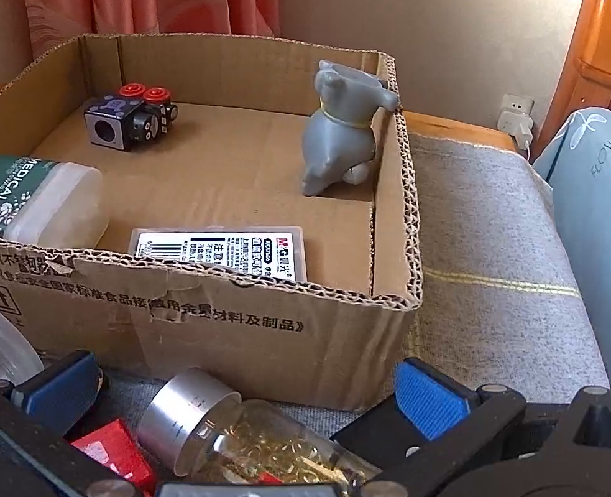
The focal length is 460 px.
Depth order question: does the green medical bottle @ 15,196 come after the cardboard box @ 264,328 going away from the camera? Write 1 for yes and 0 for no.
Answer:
1
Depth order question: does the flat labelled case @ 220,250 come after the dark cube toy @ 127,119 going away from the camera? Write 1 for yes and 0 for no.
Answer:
0
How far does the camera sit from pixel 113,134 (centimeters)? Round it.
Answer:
Around 29 centimeters
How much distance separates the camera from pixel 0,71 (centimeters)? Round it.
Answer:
Around 44 centimeters
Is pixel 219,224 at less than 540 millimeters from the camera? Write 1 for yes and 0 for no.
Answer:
1
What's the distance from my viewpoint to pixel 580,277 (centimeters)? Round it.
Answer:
Around 72 centimeters
